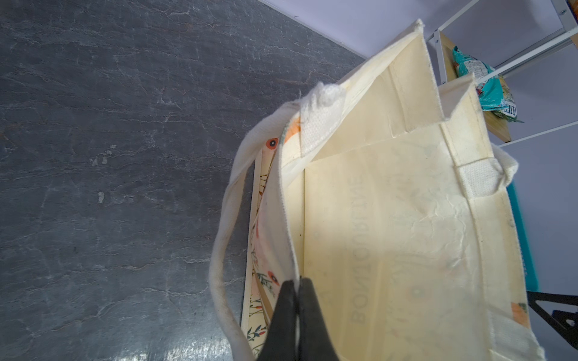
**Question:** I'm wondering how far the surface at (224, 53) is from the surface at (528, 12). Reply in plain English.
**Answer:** roughly 30.7 inches

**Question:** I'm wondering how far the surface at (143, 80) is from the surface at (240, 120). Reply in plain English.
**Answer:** roughly 6.3 inches

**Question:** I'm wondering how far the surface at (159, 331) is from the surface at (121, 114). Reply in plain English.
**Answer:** roughly 11.4 inches

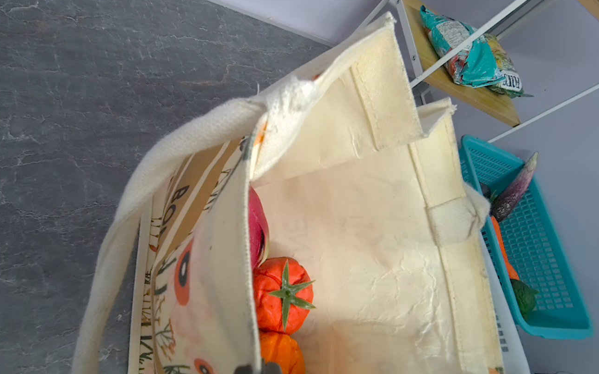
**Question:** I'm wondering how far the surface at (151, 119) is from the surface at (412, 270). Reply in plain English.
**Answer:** roughly 14.3 inches

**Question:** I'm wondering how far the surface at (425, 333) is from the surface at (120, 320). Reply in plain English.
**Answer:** roughly 11.9 inches

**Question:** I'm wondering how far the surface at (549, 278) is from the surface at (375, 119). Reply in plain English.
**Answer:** roughly 28.4 inches

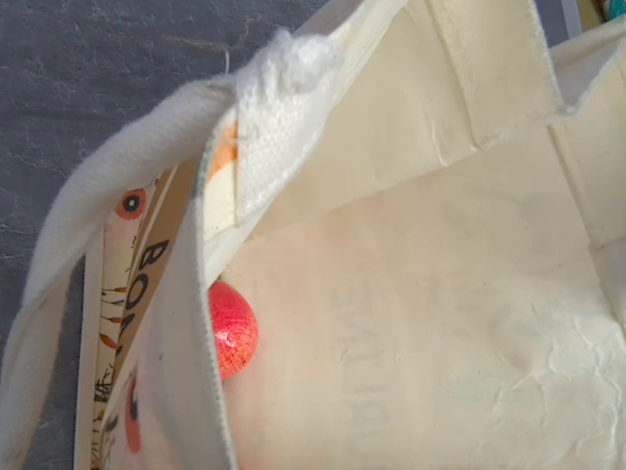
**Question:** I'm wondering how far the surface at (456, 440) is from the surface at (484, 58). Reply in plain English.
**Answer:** roughly 8.1 inches

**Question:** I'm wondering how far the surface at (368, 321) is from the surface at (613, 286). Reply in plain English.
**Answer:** roughly 5.2 inches

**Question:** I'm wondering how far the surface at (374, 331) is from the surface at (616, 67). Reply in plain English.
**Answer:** roughly 7.1 inches

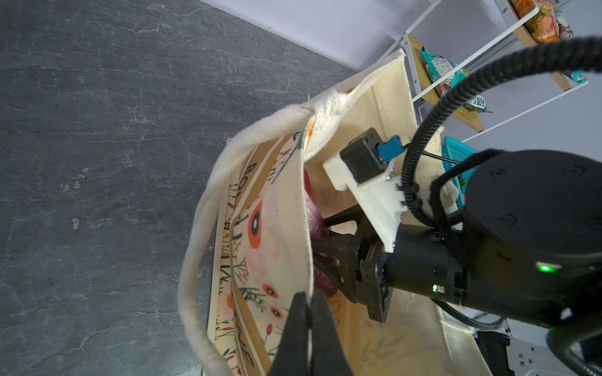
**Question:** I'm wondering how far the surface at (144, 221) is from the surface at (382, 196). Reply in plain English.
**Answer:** roughly 12.6 inches

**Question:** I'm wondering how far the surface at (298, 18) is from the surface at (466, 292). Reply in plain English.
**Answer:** roughly 25.8 inches

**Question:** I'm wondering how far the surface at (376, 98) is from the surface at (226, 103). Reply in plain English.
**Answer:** roughly 13.0 inches

